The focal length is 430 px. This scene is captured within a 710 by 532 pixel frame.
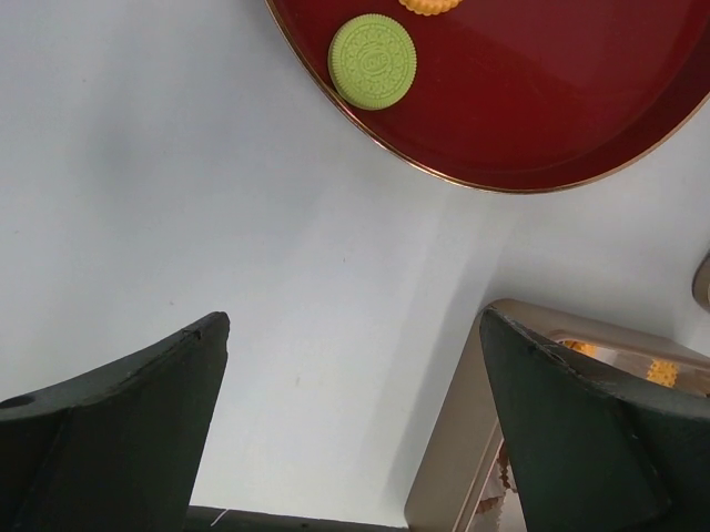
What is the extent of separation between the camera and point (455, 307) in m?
0.273

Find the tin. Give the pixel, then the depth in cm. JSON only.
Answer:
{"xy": [449, 444], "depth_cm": 27.1}

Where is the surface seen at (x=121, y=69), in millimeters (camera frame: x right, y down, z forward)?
(-109, -92, 197)

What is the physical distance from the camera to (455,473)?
0.258 metres

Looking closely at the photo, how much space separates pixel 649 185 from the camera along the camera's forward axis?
0.286m

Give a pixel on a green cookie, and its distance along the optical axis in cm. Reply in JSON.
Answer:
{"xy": [372, 62], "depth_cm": 21.4}

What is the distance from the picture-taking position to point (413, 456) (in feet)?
0.965

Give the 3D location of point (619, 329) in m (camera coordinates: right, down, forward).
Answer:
(0.176, 0.041, 0.291)

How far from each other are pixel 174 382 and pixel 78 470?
0.118 feet

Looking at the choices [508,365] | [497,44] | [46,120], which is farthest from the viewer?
[497,44]

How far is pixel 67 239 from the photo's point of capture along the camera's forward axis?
0.210 m

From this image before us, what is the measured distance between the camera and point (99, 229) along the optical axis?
212mm

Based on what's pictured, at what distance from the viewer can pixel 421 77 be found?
0.749ft

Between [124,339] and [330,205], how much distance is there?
13.1cm

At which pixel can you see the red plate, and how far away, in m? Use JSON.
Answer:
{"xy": [533, 100], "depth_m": 0.246}

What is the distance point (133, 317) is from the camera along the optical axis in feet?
0.743

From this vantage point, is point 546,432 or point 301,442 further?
point 301,442

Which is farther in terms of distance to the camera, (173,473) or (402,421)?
(402,421)

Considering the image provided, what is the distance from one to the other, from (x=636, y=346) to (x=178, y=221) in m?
0.267

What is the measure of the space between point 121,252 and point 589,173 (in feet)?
0.843
